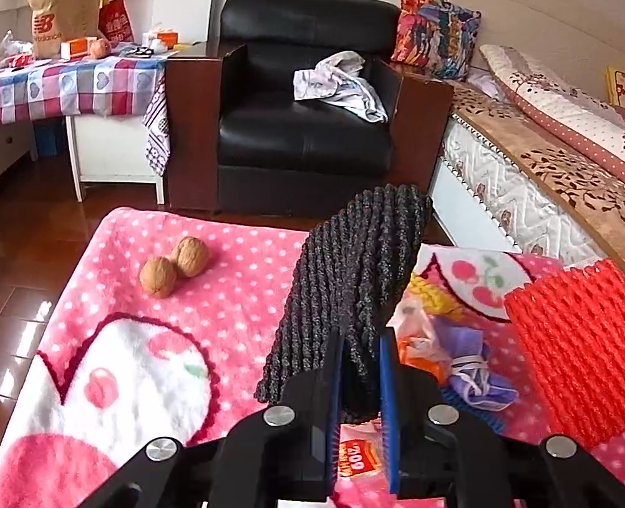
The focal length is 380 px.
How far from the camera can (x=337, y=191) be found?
127.1 centimetres

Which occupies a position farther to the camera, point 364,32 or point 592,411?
point 364,32

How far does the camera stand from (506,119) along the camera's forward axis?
1040 mm

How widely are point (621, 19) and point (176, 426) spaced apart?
104.67 inches

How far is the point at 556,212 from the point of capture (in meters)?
0.690

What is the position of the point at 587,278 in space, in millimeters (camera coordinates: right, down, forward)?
(134, 13, 153)

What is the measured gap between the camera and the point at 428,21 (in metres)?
1.331

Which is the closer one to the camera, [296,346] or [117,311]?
[296,346]

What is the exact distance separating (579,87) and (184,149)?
200.2 cm

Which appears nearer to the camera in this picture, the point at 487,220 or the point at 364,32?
the point at 487,220

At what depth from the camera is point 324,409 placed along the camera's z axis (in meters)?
0.084

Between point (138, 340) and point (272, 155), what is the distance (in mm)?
968

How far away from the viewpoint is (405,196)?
14.7 centimetres

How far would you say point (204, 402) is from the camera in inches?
9.61

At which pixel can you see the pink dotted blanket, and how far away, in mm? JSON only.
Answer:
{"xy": [121, 381], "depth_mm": 242}

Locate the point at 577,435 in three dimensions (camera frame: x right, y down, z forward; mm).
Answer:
(106, 77, 118)

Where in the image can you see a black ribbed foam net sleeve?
[358,294]

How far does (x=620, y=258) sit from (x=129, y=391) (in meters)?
0.711

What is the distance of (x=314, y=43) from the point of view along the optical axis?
1426mm
